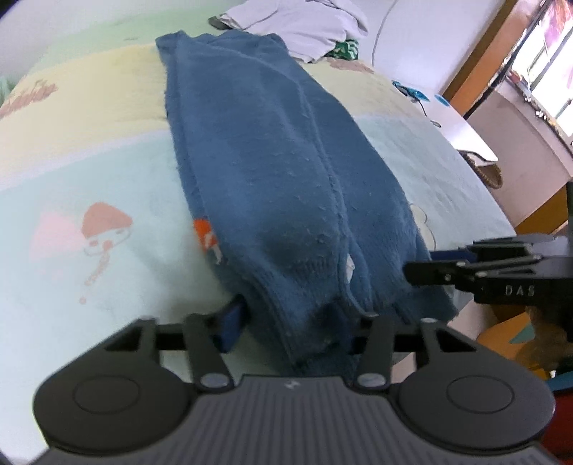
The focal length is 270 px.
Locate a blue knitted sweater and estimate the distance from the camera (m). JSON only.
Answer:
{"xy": [272, 171], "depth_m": 0.203}

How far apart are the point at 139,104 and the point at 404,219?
0.997 feet

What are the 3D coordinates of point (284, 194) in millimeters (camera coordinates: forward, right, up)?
(193, -7, 33)

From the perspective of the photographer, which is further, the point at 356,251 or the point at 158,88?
the point at 158,88

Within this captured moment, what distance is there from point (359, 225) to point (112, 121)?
269 mm

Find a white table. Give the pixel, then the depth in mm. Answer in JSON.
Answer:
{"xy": [462, 133], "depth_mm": 869}

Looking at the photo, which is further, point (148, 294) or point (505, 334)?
point (505, 334)

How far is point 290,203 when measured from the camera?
0.620 ft

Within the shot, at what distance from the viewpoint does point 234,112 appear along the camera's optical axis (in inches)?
9.19

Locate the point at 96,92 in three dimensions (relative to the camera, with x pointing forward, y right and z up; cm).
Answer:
(23.4, -25.6, 19.1)

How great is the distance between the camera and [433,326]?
0.273 feet

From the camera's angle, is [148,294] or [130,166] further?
[130,166]

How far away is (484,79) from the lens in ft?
3.44

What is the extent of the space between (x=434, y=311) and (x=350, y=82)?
0.41m

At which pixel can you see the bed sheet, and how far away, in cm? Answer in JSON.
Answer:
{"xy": [89, 171], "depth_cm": 17.9}

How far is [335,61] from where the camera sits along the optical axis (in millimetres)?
459

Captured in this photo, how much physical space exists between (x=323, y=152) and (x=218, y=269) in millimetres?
143

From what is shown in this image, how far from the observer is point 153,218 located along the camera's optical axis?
17.8 cm

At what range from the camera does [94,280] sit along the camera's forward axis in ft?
0.46

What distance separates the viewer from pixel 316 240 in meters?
0.17
